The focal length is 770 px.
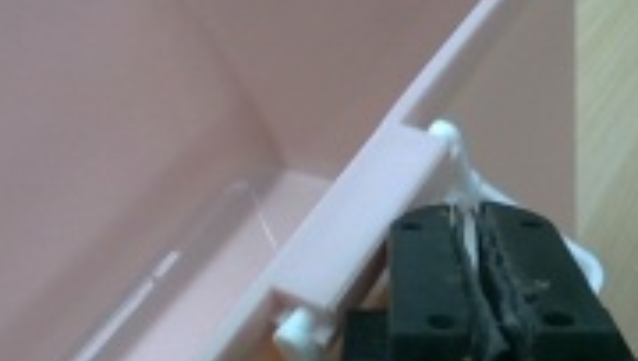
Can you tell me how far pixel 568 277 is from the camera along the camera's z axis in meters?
0.080

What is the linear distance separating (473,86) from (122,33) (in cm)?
17.1

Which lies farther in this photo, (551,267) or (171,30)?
(171,30)

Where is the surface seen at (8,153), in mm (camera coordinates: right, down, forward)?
(-91, -8, 241)

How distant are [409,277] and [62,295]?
0.213 m

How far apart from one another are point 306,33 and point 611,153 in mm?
119

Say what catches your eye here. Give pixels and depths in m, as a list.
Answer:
- white latch (451, 168): 0.093 m

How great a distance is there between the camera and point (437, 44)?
0.219 m

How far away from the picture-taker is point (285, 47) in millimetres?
259

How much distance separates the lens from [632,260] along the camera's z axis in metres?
0.236

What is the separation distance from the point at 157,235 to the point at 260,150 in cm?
5.1

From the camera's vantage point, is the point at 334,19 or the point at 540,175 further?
the point at 334,19

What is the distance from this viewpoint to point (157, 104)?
0.913 ft

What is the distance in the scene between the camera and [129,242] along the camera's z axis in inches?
11.18

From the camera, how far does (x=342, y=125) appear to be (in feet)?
0.885

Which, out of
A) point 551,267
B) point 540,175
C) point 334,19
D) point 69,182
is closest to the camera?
point 551,267

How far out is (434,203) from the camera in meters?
0.093

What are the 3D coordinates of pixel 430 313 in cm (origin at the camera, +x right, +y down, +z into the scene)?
(1.1, 1.3, 7.4)
